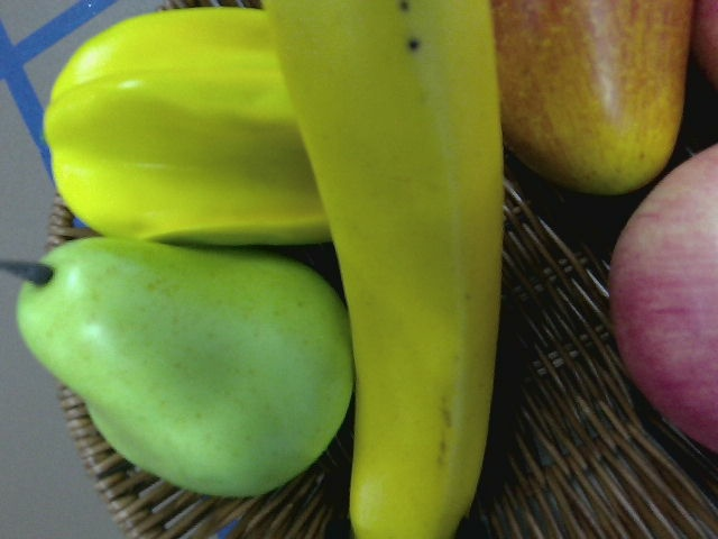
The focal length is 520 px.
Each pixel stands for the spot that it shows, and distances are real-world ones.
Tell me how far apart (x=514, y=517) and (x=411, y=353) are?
95mm

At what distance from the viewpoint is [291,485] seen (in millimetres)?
176

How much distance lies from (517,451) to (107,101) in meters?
0.162

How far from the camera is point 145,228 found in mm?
135

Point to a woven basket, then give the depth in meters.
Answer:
[561, 450], 0.173 meters

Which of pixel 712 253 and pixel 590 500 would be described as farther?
pixel 590 500

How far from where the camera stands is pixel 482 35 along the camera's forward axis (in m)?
0.090

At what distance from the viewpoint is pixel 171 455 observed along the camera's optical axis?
125 millimetres

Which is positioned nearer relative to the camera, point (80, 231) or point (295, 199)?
point (295, 199)

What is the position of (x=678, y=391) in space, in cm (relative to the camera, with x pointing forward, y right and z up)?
(11.7, 7.3, -2.8)

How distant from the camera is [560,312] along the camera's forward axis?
0.177 m

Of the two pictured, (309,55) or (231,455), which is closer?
(309,55)

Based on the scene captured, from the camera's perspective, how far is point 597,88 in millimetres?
124

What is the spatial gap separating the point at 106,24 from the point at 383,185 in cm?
18.5

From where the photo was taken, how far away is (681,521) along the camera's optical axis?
0.151 meters

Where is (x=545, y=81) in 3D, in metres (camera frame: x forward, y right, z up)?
(0.128, 0.046, 0.046)

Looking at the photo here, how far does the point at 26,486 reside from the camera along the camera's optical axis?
0.691 ft
